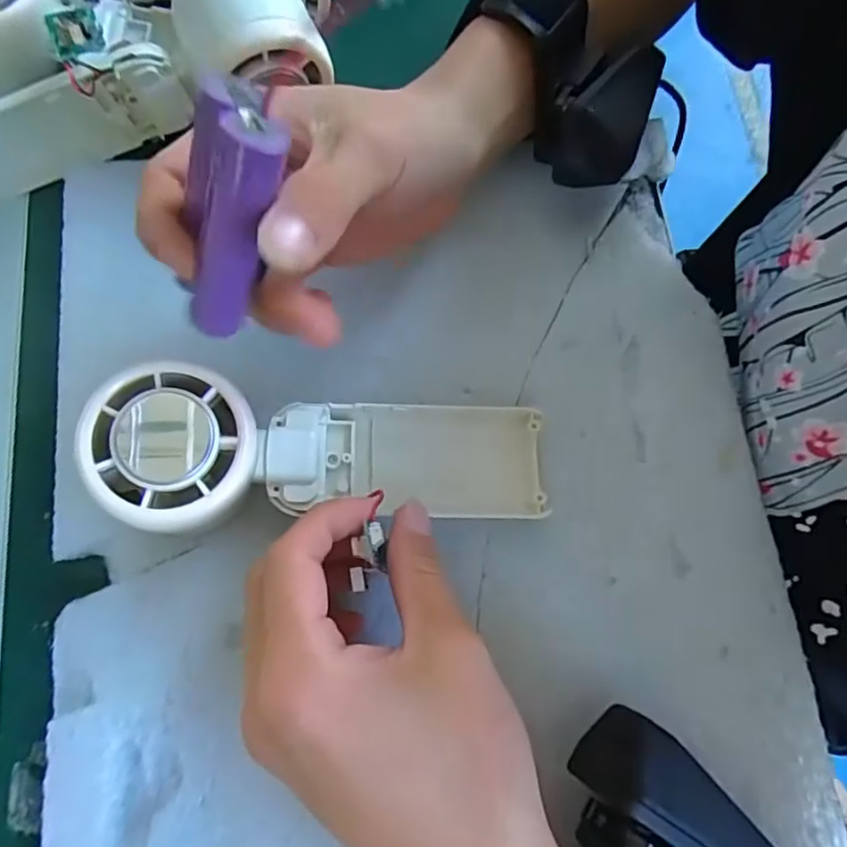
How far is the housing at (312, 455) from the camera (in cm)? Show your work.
Edge pixels: (74, 446), (538, 446)
Physical size ~ 16.8 cm
Apparent size = 538 - 74 = 464 px
Focal length ~ 600 px
Distance from the camera = focal length * physical size / apparent size = 600 * 16.8 / 464 = 21.7 cm
